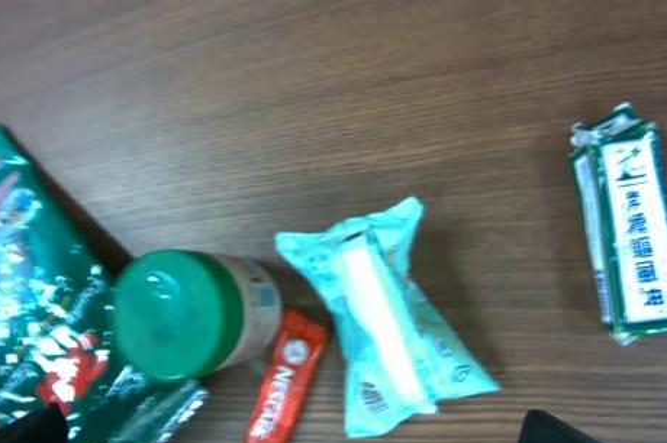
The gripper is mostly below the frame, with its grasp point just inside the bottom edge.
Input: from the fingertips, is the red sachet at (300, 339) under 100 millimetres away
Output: No
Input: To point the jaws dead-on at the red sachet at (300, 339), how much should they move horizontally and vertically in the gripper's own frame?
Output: Right by 4 millimetres, down by 90 millimetres
